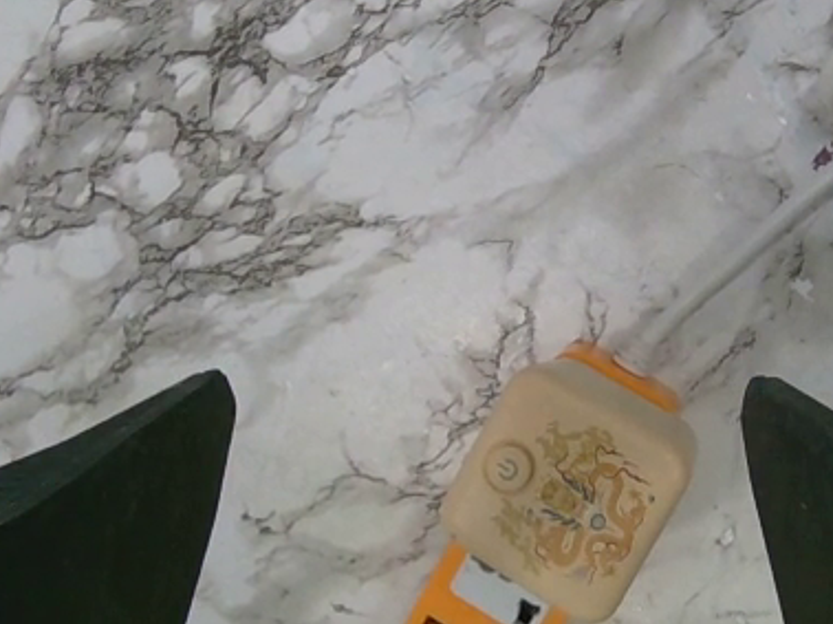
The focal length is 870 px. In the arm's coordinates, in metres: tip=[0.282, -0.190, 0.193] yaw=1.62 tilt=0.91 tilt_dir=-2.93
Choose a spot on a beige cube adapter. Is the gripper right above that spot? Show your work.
Beige cube adapter: at (567, 492)
Going straight down, the gripper lands at: (591, 347)
Offset right in the image: about 0.001 m
Offset up in the image: about -0.036 m
Image right, in the arm's axes = (cos(yaw), sin(yaw)) = (cos(1.62), sin(1.62)) = (-0.049, 0.999)
Image up, in the arm's axes = (-sin(yaw), cos(yaw)) = (-0.999, -0.049)
Move = offset right * image right + offset up * image up = 0.001 * (-0.049, 0.999) + (-0.036) * (-0.999, -0.049) = (0.036, 0.003) m
New position = tip + move = (0.282, -0.190) + (0.036, 0.003) = (0.318, -0.187) m
Distance to move = sqrt(0.036^2 + 0.003^2) = 0.036 m
Lined up (within 0.02 m)? 0.036 >= 0.02, so no
